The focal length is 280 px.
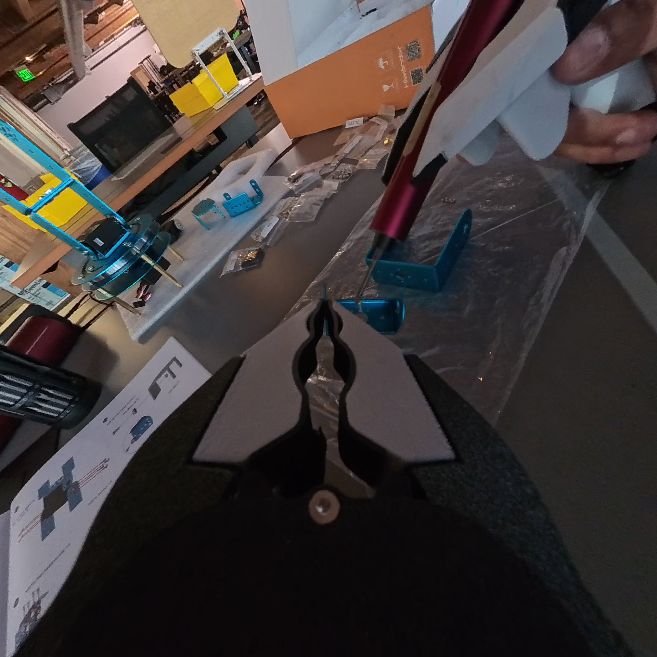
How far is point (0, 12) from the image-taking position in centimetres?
478.7

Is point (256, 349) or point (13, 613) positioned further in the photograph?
point (13, 613)

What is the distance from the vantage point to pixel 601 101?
0.150 metres

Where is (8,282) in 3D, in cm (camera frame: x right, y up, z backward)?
(-347.7, 49.6, -299.1)

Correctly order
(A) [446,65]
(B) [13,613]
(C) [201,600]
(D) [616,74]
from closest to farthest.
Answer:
(C) [201,600]
(A) [446,65]
(D) [616,74]
(B) [13,613]

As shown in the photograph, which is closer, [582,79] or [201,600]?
[201,600]

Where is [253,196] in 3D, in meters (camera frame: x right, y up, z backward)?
(-0.117, 0.206, -0.430)

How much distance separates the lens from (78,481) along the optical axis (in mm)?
243

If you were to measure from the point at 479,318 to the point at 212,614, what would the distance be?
18.0cm

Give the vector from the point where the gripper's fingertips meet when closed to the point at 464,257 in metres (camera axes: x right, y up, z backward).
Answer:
(0.101, 0.038, -0.051)

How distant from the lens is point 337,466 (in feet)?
0.527

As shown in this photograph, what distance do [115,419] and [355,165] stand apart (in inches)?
15.48

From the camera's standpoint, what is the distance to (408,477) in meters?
0.060

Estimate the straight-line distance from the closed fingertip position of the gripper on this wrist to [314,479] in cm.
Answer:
10.3

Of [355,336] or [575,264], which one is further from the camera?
[575,264]

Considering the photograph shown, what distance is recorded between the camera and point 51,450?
29.2 cm

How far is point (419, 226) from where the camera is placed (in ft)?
0.796

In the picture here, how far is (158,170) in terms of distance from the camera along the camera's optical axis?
1.015m

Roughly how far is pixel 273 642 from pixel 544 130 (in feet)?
0.641

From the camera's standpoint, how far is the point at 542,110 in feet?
0.405

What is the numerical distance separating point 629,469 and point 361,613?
0.453ft

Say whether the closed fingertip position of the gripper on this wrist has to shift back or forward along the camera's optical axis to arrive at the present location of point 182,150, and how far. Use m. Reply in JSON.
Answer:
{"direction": "forward", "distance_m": 0.869}

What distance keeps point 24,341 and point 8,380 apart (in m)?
0.162

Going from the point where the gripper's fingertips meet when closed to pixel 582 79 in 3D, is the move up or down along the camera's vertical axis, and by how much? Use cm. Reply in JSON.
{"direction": "up", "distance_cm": 8.8}

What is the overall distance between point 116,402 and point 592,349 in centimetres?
39.1

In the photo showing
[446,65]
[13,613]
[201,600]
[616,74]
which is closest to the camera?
[201,600]

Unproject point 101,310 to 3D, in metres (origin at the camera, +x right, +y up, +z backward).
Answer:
(-0.374, 0.030, -0.454)
